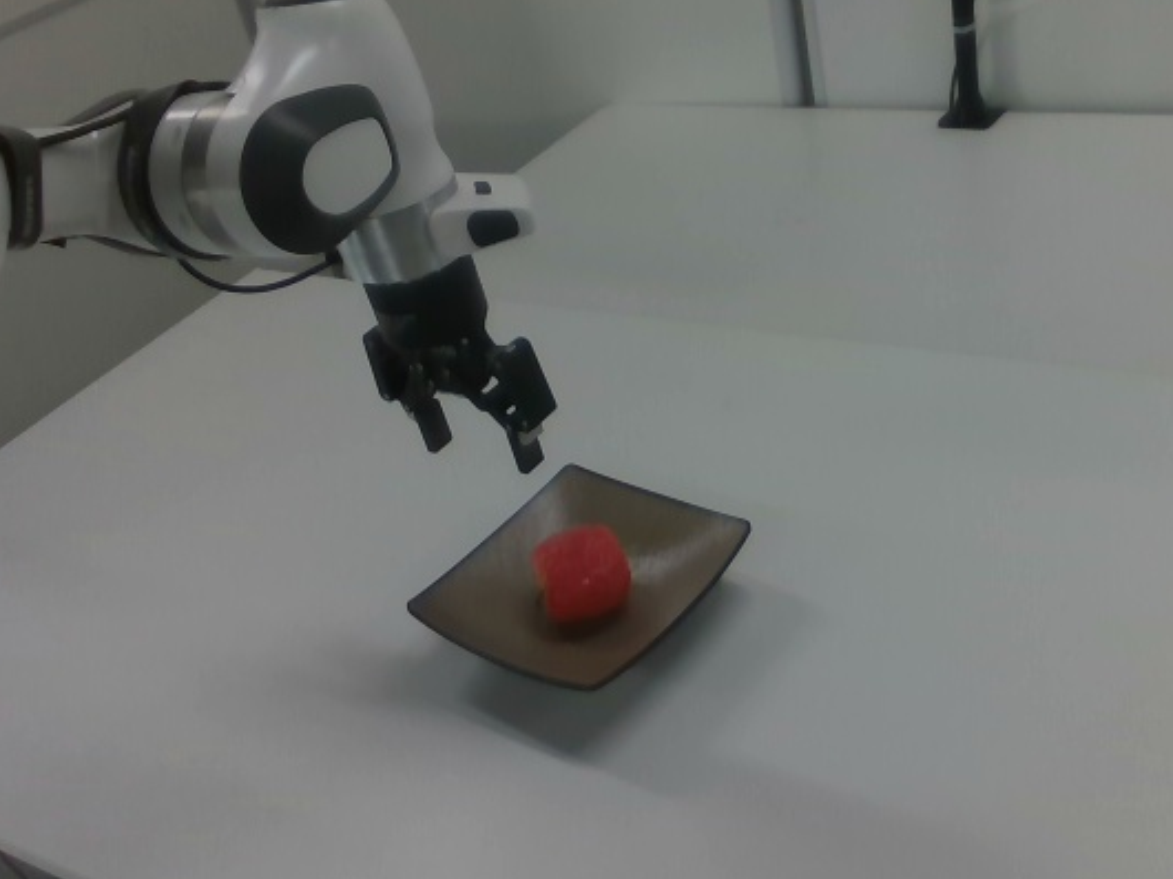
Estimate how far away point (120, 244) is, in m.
0.808
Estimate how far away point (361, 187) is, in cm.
77.8
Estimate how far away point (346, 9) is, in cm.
78.4
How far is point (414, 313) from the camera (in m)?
0.883
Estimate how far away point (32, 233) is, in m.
0.733
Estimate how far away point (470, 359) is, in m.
0.914
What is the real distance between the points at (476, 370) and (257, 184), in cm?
22.7
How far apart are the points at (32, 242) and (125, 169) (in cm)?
6.9
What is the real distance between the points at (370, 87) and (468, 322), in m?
0.174
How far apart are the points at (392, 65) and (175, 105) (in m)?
0.127
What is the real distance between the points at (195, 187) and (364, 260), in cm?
13.2
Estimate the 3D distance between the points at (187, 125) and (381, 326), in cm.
19.6
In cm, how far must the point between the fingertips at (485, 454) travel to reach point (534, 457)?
5.8
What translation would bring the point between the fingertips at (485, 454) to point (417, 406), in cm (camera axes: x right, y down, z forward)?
-5.0, -3.6, -0.4
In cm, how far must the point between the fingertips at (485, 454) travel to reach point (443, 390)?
6.5
